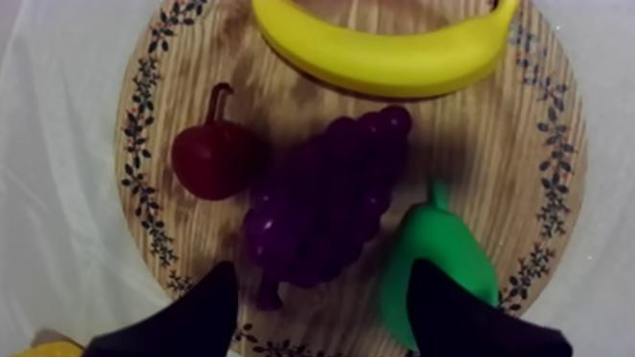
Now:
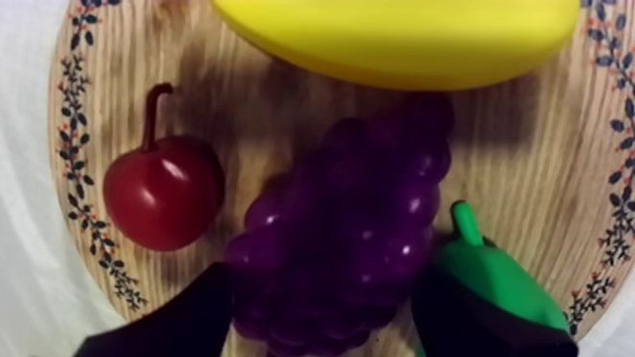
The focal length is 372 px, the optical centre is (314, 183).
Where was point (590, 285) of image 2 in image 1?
[533, 254]
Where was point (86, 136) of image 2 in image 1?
[151, 118]
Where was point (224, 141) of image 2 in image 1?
[260, 129]
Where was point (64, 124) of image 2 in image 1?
[133, 108]
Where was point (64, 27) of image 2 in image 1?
[144, 35]
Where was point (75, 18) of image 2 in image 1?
[154, 30]
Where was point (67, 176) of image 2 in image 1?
[127, 149]
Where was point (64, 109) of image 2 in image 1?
[135, 96]
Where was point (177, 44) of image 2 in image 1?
[233, 58]
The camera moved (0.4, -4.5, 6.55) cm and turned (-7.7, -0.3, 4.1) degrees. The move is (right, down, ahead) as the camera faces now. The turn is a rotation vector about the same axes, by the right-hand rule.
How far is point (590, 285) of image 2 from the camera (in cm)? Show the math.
Same point in image 1: (533, 254)
Lens distortion: too large to triangulate
Estimated depth ≈ 14.6 cm
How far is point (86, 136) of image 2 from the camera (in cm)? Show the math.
Same point in image 1: (151, 118)
Lens distortion: too large to triangulate
Estimated depth ≈ 17.5 cm
